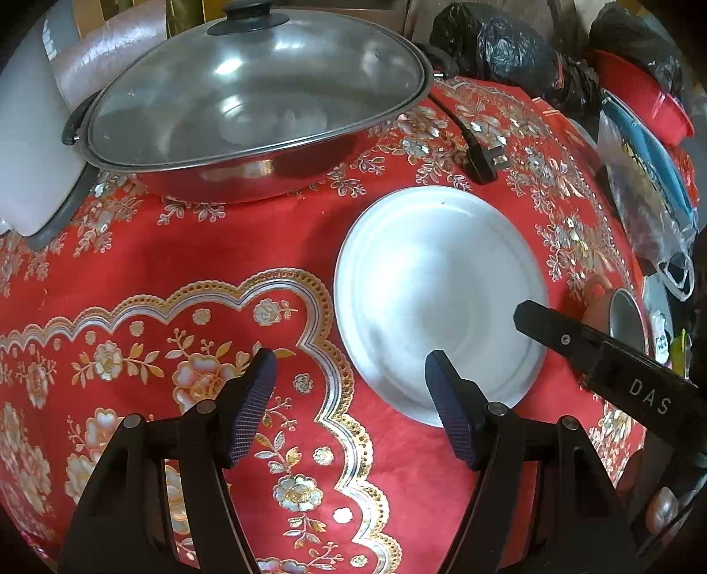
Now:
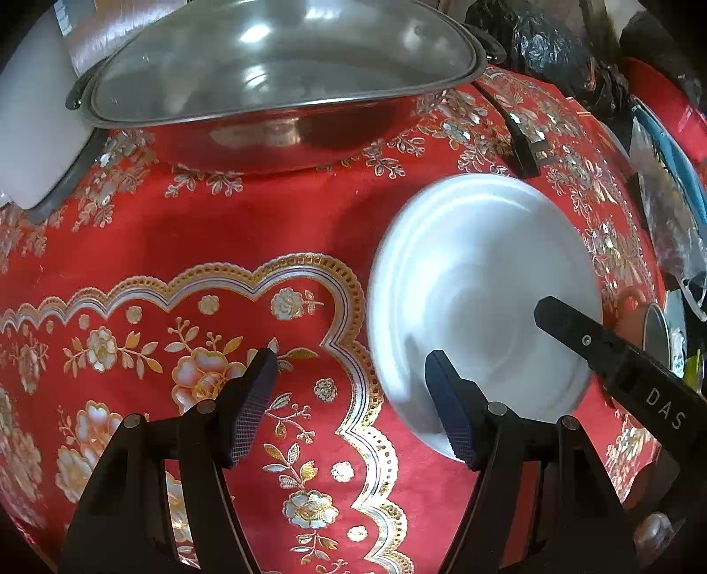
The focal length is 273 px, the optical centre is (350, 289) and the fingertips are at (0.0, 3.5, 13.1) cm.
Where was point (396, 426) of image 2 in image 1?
[367, 413]
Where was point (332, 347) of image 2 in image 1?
[307, 346]
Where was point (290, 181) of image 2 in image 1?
[265, 207]
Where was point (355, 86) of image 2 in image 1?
[320, 113]
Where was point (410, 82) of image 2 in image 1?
[367, 111]
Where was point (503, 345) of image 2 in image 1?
[462, 330]
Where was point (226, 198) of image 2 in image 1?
[211, 224]
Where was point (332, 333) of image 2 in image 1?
[306, 334]
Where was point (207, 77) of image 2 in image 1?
[188, 112]
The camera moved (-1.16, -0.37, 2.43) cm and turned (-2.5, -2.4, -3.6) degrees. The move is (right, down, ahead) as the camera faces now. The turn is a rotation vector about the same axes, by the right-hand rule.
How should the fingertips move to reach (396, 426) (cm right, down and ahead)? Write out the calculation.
In image 1: (367, 413)
Lens distortion: too large to triangulate
Depth by eye ≈ 12.5 cm
Right of the camera ≈ 2.3 cm
Down from the camera ≈ 7.0 cm
Offset = (right, down, depth) - fingertips = (2.3, 7.0, 12.5) - (0.0, 3.5, 13.1) = (2.3, 3.5, -0.6) cm
Between the fingers? no
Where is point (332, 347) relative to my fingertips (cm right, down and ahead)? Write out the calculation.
In image 1: (307, 346)
Lens distortion: too large to triangulate
Depth by eye ≈ 13.2 cm
Right of the camera = (x - centre x) · depth / focal length = (332 - 350) · 13.2 / 273 = -0.9 cm
Down from the camera = (y - centre y) · depth / focal length = (347 - 289) · 13.2 / 273 = 2.8 cm
Offset = (right, down, depth) - fingertips = (-0.9, 2.8, 13.2) - (0.0, 3.5, 13.1) = (-0.9, -0.7, 0.1) cm
Between the fingers? yes
